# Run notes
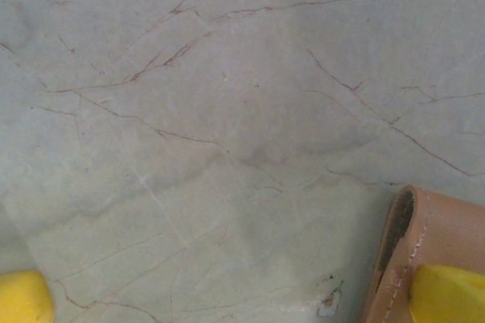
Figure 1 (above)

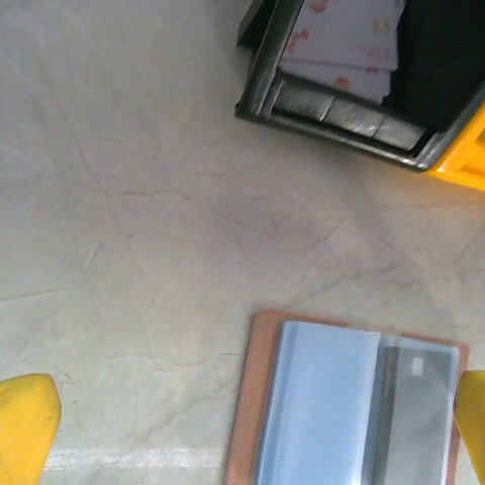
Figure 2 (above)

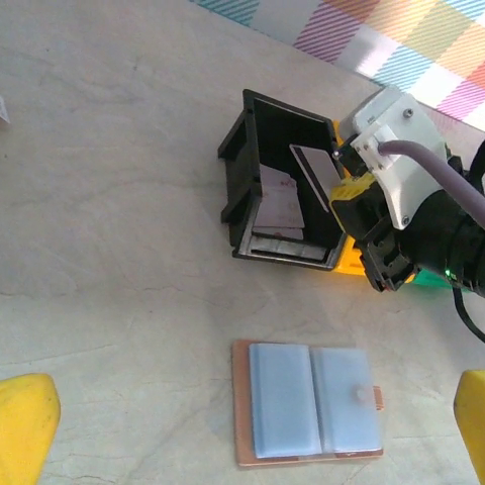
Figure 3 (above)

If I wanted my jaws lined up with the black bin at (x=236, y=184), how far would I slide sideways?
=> 0.018 m to the left, more or less.
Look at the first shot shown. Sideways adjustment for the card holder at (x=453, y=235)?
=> 0.057 m to the right to line up with the card holder at (x=453, y=235).
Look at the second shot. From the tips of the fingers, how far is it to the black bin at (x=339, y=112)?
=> Estimated at 0.157 m.
